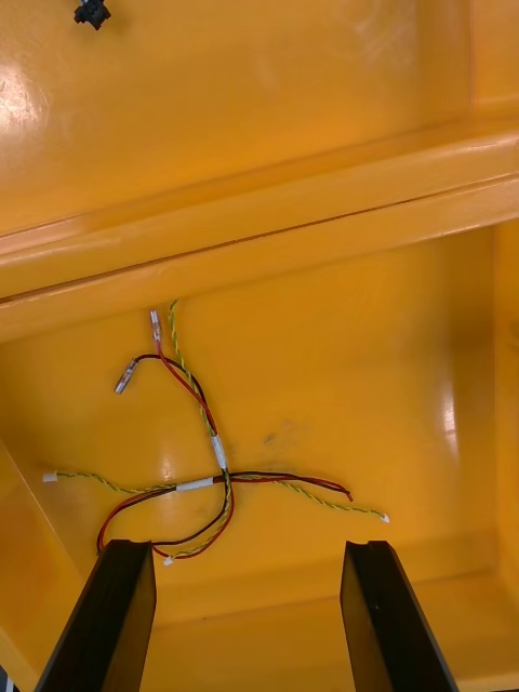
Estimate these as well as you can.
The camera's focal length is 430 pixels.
please estimate depth for the bins at x=269, y=140 Answer: 0.195 meters
Find the distance between the bins at x=269, y=140 and the spot at pixel x=276, y=468. Answer: 0.187 meters
is the spot at pixel x=161, y=256 further away than 0.08 meters from cam Answer: Yep
If I drew a straight line from the spot at pixel x=396, y=322 to the spot at pixel x=267, y=428, how long would it be? Answer: 0.096 meters
Tell me if the spot at pixel x=267, y=428 is nearer to the camera than 0.54 meters. Answer: Yep
what is distance of the spot at pixel x=20, y=386 to the camera Answer: 0.244 meters
What depth does the camera see the spot at pixel x=396, y=322 at? Answer: 0.232 meters
how about the spot at pixel x=276, y=468, is it farther than 0.51 meters from the camera Answer: Nope
